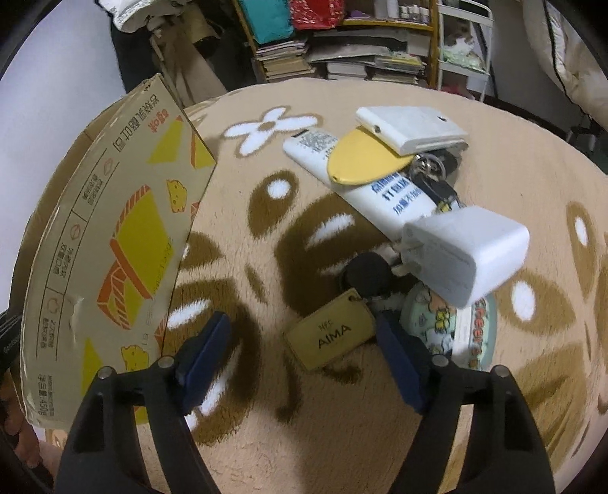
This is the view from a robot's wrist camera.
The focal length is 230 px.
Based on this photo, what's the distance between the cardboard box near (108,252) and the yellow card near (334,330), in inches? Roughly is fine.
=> Best guess: 5 inches.
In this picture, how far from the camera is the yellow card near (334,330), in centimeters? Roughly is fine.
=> The depth is 13 centimeters.
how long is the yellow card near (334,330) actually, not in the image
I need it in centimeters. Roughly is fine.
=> Somewhere around 5 centimeters.
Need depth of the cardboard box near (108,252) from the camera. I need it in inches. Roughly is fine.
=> The camera is 4 inches from the cardboard box near (108,252).
